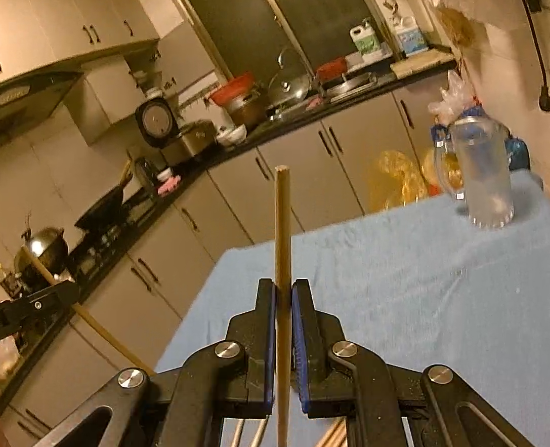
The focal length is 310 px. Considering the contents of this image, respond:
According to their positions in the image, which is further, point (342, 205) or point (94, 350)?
point (342, 205)

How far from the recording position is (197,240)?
1540 millimetres

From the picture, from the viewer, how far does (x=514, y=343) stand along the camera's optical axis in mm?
244

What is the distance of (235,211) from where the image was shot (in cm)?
185.5

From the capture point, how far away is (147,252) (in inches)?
49.21

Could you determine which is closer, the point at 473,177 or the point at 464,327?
the point at 464,327

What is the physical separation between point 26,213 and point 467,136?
1740mm

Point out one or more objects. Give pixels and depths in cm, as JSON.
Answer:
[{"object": "cloth-covered table", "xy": [436, 288], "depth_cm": 37.4}]

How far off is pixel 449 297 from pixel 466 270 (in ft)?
0.167

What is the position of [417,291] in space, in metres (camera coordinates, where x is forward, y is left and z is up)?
(0.388, -0.194, -0.095)

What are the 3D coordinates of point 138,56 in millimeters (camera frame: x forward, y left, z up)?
(1828, 981, 1173)

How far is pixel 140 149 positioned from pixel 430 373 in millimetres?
2200

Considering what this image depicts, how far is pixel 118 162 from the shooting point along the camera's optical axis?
5.872 feet

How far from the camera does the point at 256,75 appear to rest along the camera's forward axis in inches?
76.07

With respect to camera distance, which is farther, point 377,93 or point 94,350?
point 377,93

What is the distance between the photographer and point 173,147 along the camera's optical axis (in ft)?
5.556

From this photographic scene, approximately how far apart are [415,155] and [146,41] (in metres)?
1.831

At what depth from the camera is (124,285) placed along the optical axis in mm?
1102
